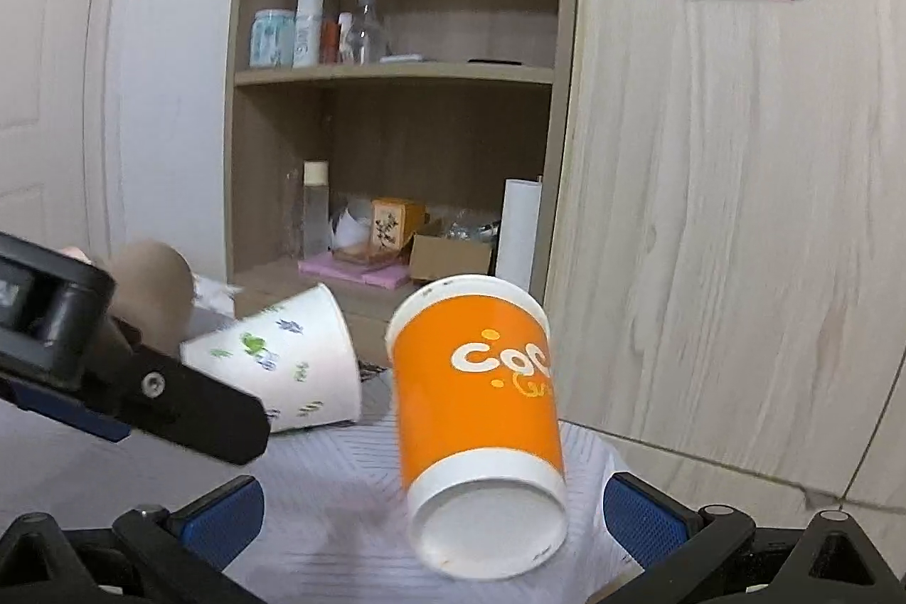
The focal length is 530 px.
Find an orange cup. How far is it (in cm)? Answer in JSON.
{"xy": [481, 415], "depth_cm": 19.4}
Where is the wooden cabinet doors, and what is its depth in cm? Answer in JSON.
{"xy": [759, 223], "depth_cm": 40.1}
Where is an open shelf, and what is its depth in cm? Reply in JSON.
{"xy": [396, 73], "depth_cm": 56.4}
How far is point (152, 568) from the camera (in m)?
0.067
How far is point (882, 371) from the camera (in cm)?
38.3
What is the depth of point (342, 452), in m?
0.264
